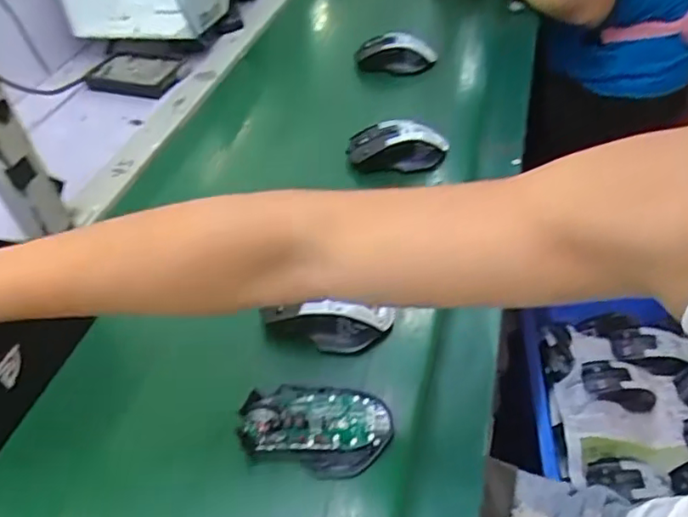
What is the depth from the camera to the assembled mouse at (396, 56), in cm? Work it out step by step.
Edges: (355, 51), (437, 60)
True size parallel to the image plane ≈ 12.4 cm
Apparent size = sqrt((437 - 355)^2 + (60 - 51)^2) = 82 px
Focal length ≈ 580 px
Depth = focal length * true size / apparent size = 580 * 12.4 / 82 = 87.7 cm
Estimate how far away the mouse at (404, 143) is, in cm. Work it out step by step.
Edges: (347, 145), (449, 147)
True size parallel to the image plane ≈ 12.0 cm
Apparent size = sqrt((449 - 347)^2 + (147 - 145)^2) = 102 px
Depth = focal length * true size / apparent size = 580 * 12.0 / 102 = 68.2 cm
